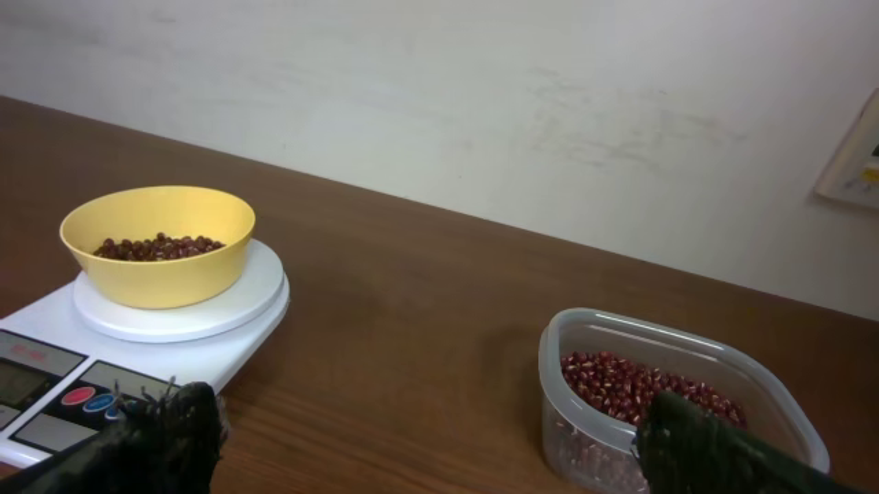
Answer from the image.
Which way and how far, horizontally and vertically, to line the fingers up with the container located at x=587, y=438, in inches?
right 3.3 inches; down 5.0 inches
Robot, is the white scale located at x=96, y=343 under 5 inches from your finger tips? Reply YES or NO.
NO
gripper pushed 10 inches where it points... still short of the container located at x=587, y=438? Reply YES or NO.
NO
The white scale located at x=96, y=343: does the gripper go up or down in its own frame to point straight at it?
down
